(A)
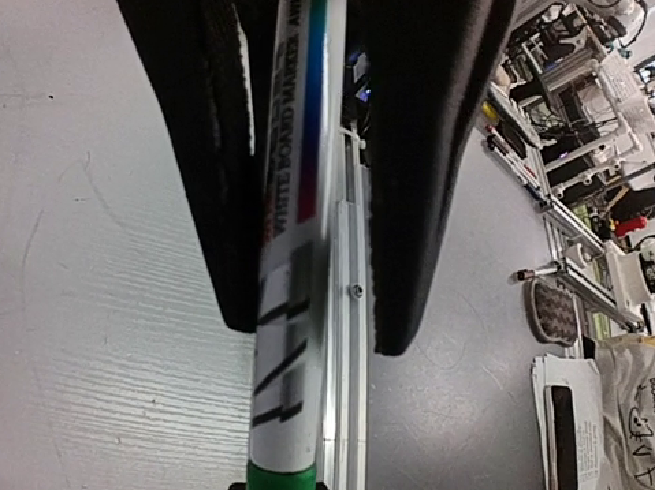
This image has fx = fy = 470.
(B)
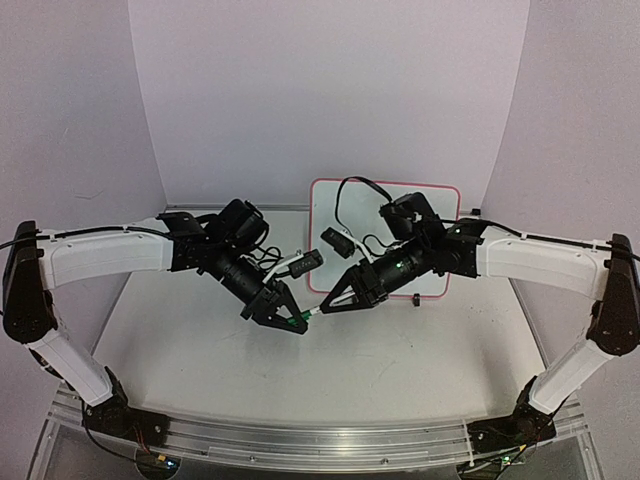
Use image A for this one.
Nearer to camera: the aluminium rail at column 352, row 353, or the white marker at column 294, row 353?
the white marker
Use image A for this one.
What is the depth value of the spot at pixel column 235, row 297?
2.6 inches
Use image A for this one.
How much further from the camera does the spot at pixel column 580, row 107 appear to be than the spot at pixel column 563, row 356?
66.4 inches
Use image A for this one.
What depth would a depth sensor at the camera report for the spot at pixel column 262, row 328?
2.5 inches
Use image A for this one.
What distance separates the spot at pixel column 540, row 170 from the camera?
32.2 inches
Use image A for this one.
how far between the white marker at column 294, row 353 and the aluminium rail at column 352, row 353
12.2 inches
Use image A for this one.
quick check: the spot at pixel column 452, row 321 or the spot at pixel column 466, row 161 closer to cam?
the spot at pixel column 452, row 321
